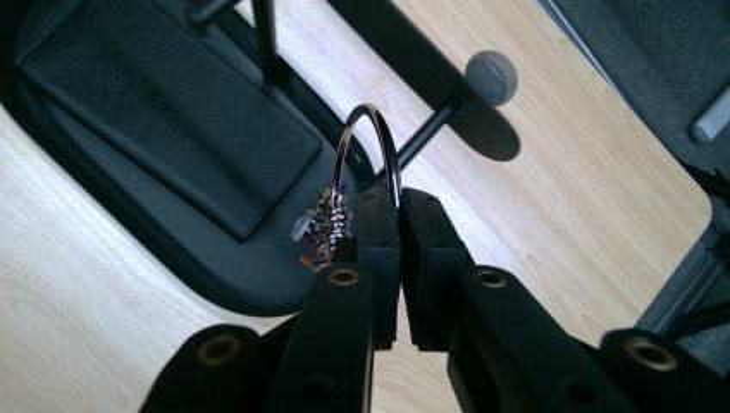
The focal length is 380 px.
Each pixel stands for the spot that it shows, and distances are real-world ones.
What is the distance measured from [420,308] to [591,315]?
32.5 cm

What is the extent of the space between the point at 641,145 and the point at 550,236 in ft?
0.432

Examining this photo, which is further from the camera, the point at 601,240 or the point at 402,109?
the point at 601,240

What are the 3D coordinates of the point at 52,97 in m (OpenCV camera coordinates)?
(-0.205, -0.072, 0.244)

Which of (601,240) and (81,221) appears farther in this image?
(601,240)

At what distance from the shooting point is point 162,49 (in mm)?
255

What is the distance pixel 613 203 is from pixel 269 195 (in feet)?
1.009

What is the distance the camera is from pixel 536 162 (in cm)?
33.0

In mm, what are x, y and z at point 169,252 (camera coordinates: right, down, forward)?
(-141, 33, 270)

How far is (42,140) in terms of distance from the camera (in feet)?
0.847

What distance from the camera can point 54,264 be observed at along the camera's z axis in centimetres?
25.7

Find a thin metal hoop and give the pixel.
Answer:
(367,121)

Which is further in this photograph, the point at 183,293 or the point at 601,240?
the point at 601,240

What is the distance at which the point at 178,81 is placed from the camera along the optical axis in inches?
10.08

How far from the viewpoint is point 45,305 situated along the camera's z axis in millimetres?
255

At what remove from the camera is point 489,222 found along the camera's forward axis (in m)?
0.319

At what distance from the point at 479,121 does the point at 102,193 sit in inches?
10.46

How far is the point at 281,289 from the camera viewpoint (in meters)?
0.282
